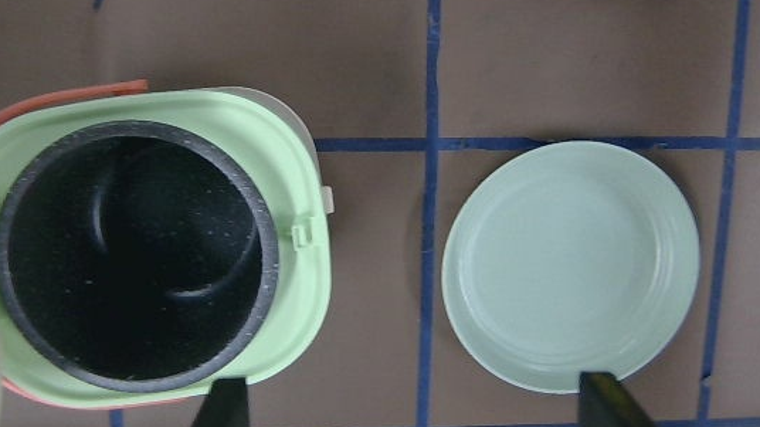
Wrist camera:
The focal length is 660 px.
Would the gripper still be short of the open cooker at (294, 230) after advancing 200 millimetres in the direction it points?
Nope

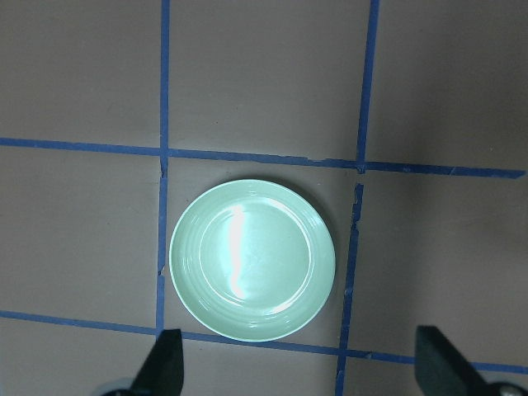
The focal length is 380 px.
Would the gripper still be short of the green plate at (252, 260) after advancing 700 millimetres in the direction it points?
Nope

